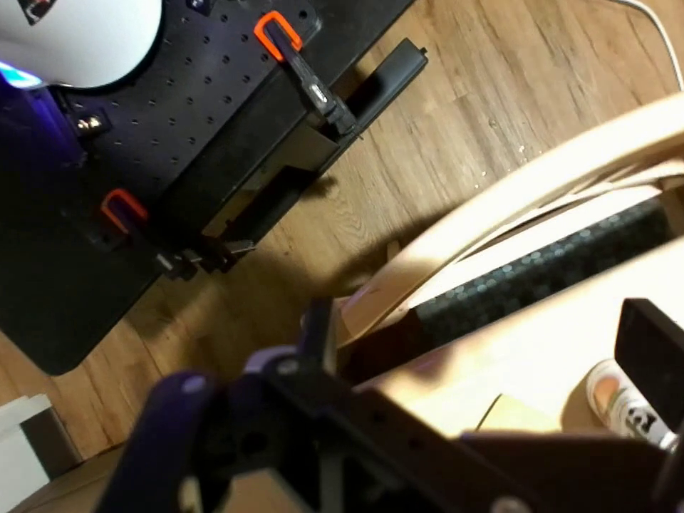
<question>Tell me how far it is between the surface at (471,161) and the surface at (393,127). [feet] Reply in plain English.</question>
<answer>About 0.7 ft, straight-line.</answer>
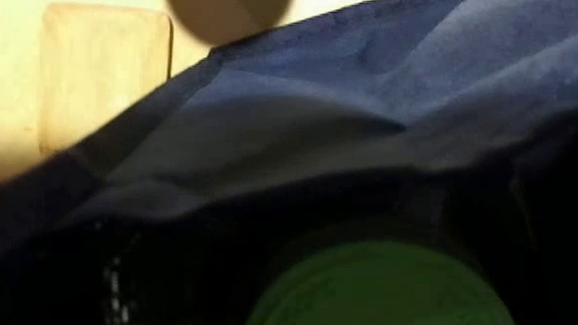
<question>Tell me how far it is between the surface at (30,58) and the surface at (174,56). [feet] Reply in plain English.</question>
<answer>About 0.2 ft, straight-line.</answer>
